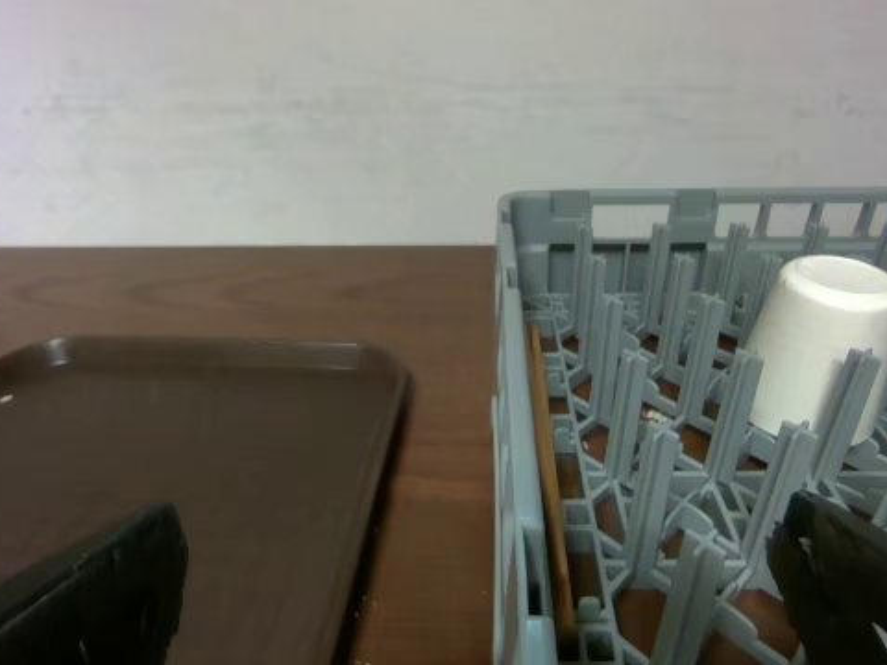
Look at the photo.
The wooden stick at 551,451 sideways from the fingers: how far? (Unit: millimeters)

right: 44

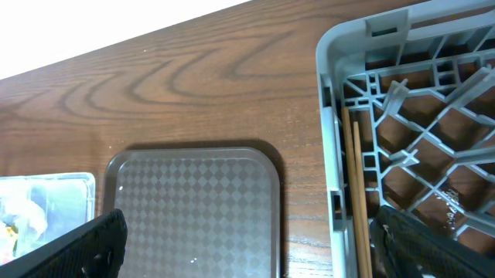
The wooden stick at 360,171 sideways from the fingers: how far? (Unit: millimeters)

right: 117

